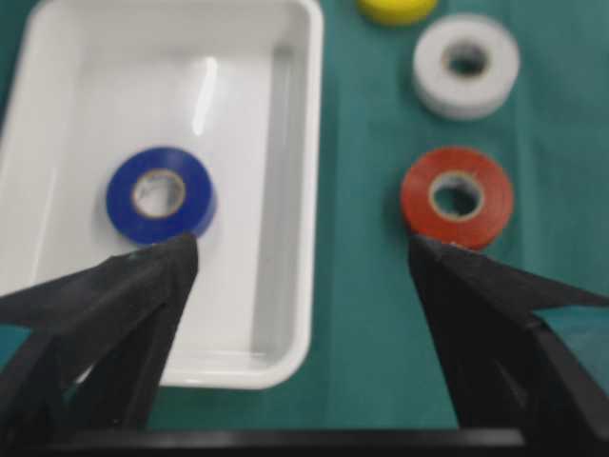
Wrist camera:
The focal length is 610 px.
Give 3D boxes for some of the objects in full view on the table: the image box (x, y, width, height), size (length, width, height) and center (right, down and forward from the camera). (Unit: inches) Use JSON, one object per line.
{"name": "white tape roll", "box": [413, 14, 108, 107], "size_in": [3.2, 2.9, 0.8], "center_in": [4.7, -4.8, 18.0]}

